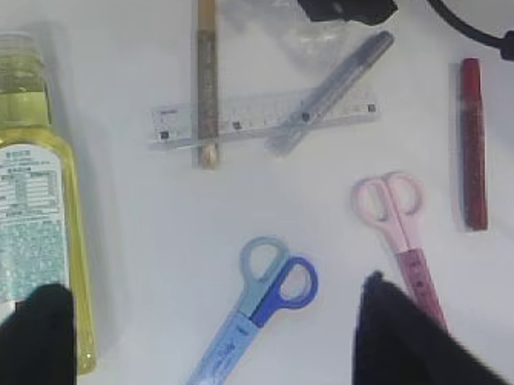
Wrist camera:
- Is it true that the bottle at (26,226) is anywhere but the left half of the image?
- No.
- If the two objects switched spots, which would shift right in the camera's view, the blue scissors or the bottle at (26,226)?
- The bottle.
